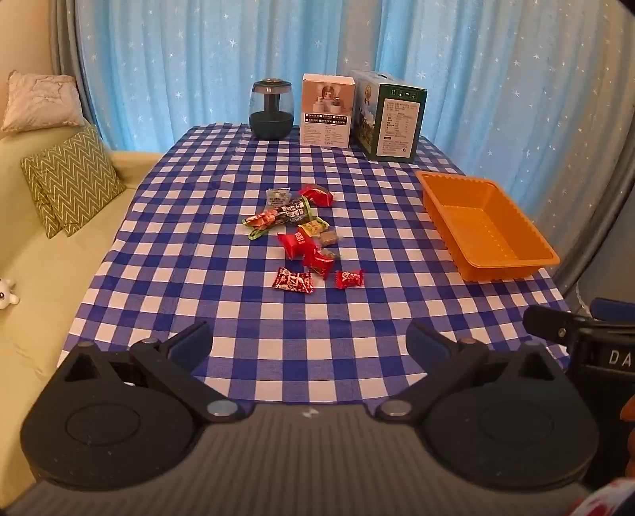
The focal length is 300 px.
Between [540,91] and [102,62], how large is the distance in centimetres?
182.7

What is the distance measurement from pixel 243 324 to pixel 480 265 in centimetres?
32.4

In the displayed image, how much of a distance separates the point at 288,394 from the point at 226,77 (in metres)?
1.08

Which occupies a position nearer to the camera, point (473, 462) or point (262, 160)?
point (473, 462)

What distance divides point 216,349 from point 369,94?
0.65m

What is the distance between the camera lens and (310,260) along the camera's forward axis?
41.6 cm

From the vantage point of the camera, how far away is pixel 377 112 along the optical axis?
24.67 inches

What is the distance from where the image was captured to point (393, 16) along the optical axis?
724 mm

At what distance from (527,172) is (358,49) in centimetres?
79.7

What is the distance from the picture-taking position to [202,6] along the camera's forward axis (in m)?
0.76

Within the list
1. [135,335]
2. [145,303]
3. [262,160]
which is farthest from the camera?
[262,160]

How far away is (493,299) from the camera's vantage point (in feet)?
1.30

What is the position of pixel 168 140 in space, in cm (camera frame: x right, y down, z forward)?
(-64.3, -50.7, 117.8)

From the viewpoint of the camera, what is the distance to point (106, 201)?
3.493ft

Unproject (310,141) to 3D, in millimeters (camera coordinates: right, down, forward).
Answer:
(3, -293, 756)

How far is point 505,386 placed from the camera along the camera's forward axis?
5.9 cm

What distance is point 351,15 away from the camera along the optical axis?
0.67m

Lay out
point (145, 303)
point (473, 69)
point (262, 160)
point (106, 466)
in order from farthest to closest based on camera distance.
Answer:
point (473, 69) → point (262, 160) → point (145, 303) → point (106, 466)

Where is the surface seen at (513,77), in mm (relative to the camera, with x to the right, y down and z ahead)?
(696, -595, 702)

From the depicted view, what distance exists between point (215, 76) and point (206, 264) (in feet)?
2.94

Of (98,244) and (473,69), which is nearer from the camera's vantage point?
(473,69)

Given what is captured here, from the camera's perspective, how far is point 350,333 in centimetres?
35.1

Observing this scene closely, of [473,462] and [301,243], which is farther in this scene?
[301,243]
